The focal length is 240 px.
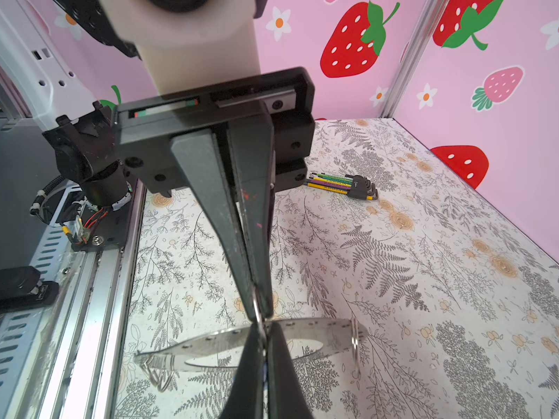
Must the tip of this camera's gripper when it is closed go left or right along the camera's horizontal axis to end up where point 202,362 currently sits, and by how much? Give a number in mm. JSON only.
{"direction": "left", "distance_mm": 83}

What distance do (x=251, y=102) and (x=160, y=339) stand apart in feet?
0.940

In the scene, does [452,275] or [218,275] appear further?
[452,275]

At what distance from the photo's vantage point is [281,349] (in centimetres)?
7.8

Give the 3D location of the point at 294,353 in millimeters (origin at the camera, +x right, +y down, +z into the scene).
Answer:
(17, 164, 292)

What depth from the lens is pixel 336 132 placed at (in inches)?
26.20

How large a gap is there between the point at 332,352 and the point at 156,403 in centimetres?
19.8

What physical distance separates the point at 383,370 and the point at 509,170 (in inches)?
20.16

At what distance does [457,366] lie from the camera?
312 millimetres

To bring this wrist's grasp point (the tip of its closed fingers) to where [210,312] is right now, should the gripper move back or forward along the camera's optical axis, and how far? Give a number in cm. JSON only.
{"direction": "forward", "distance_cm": 21.2}

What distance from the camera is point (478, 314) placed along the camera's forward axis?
0.364 metres

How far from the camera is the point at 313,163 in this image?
1.810 ft

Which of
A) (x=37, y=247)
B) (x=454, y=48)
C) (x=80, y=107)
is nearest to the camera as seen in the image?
(x=80, y=107)

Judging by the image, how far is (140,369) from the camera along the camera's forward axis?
0.257 metres

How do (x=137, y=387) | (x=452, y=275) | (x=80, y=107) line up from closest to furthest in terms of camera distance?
(x=137, y=387)
(x=80, y=107)
(x=452, y=275)

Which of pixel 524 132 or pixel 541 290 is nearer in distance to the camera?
pixel 541 290

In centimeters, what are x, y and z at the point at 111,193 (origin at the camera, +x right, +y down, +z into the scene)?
(-27.1, -2.5, 36.5)

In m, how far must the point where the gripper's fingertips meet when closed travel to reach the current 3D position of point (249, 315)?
0.011

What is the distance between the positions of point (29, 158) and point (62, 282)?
30.3 centimetres

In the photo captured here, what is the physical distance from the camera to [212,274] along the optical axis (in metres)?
0.341

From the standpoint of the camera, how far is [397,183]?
545mm

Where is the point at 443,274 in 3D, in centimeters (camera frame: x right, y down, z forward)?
(26.5, 9.9, 40.1)

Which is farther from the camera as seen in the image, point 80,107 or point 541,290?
point 541,290

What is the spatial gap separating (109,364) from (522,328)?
545mm

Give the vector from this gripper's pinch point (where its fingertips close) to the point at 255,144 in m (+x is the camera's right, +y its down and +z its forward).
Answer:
(-0.004, -0.075, 0.009)

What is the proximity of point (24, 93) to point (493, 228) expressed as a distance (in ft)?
2.508

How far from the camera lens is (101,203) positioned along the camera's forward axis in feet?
1.190
